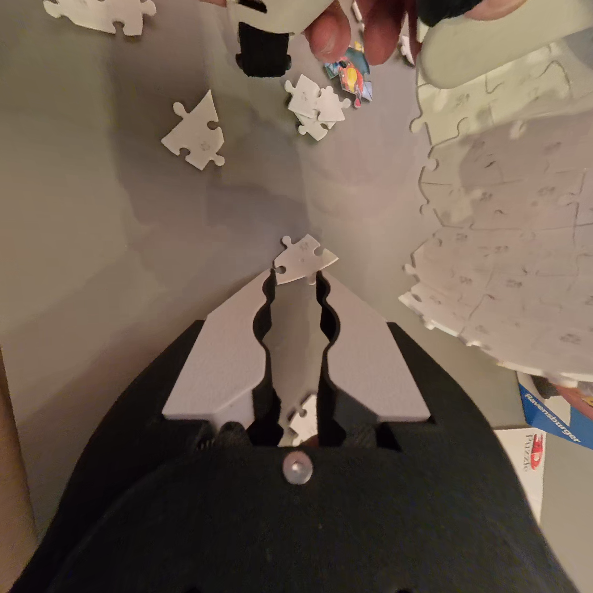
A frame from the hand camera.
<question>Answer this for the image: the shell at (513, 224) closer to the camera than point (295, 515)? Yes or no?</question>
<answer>No</answer>
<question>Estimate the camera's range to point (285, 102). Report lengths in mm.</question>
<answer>Close to 159 millimetres.</answer>
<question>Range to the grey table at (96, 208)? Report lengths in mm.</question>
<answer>Around 123 millimetres.</answer>
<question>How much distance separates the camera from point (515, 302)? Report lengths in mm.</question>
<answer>Approximately 108 millimetres.</answer>
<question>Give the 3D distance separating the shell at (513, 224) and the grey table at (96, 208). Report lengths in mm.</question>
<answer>Just about 204 millimetres.</answer>
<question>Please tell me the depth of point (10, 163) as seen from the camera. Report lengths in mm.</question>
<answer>111 millimetres from the camera.</answer>
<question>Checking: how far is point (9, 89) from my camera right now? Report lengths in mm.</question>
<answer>Its depth is about 111 millimetres.</answer>
